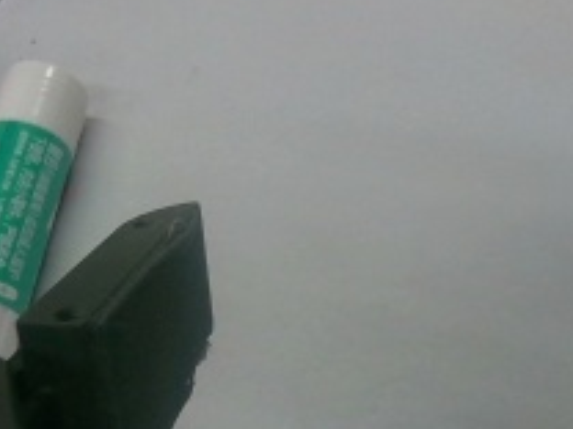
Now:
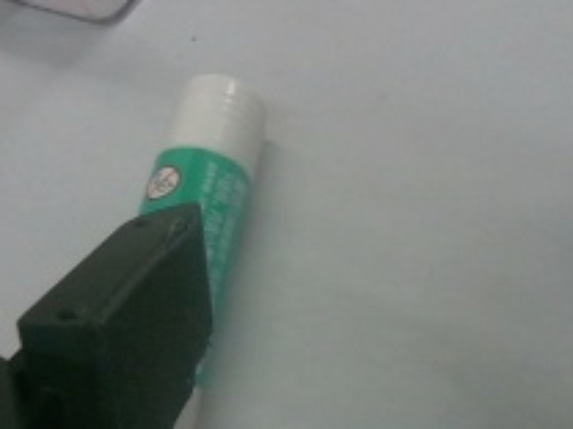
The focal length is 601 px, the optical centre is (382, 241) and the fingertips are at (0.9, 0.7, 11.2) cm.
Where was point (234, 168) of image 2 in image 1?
[47, 135]
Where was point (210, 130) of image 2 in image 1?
[28, 107]
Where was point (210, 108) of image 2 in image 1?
[29, 89]
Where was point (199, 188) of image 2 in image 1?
[11, 152]
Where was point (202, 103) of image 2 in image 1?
[21, 84]
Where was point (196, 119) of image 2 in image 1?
[15, 98]
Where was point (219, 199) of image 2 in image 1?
[30, 160]
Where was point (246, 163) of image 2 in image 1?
[61, 132]
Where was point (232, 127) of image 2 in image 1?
[49, 104]
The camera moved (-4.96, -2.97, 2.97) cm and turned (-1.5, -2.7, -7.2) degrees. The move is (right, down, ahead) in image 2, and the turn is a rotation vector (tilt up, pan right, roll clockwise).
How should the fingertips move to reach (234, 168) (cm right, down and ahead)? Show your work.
Same point in image 1: (47, 135)
Lens distortion: small
Without the rotation = (47, 135) rotated by (1.5, 2.7, 7.2) degrees = (98, 83)
Shift in x = 98 - 234 = -136 px
Pixels from centre = 98 - 382 = -284 px
Depth = (focal length * move right - pixels from centre * move ahead) / shift = (601 * (-4.96) - (-284) * 2.97) / (-136) = (-2980.96 - (-843.48)) / (-136) = -2137.48 / (-136) = 15.7 cm
Right of the camera = (x - centre x) * depth / focal length = (234 - 382) * 15.7 / 601 = -3.9 cm
Down from the camera = (y - centre y) * depth / focal length = (168 - 241) * 15.7 / 601 = -1.9 cm
From the fingertips = (right, down, depth) - fingertips = (-3.9, -1.9, 15.7) - (0.9, 0.7, 11.2) = (-4.8, -2.6, 4.5) cm
Between the fingers? no
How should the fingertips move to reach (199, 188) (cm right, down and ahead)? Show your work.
Same point in image 1: (11, 152)
Lens distortion: small
Without the rotation = (11, 152) rotated by (1.5, 2.7, 7.2) degrees = (62, 95)
Shift in x = 62 - 199 = -137 px
Pixels from centre = 62 - 382 = -320 px
Depth = (focal length * move right - pixels from centre * move ahead) / shift = (601 * (-4.96) - (-320) * 2.97) / (-137) = (-2980.96 - (-950.4)) / (-137) = -2030.56 / (-137) = 14.8 cm
Right of the camera = (x - centre x) * depth / focal length = (199 - 382) * 14.8 / 601 = -4.5 cm
Down from the camera = (y - centre y) * depth / focal length = (188 - 241) * 14.8 / 601 = -1.3 cm
From the fingertips = (right, down, depth) - fingertips = (-4.5, -1.3, 14.8) - (0.9, 0.7, 11.2) = (-5.4, -2.0, 3.6) cm
Between the fingers? no
